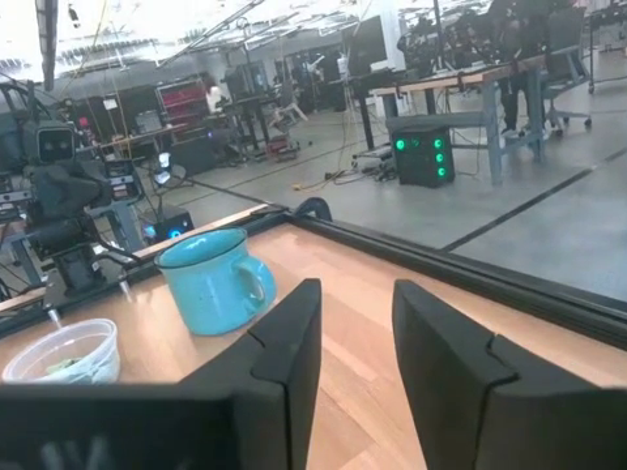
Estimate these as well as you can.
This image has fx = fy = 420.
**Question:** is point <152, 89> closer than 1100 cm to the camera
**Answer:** Yes.

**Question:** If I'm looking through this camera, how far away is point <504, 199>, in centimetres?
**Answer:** 296.4 cm.

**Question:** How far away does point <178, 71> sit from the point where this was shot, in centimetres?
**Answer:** 483.4 cm.

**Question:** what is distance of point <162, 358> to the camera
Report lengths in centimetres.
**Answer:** 47.4 cm.

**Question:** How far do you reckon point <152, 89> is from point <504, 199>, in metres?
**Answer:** 3.912 m.

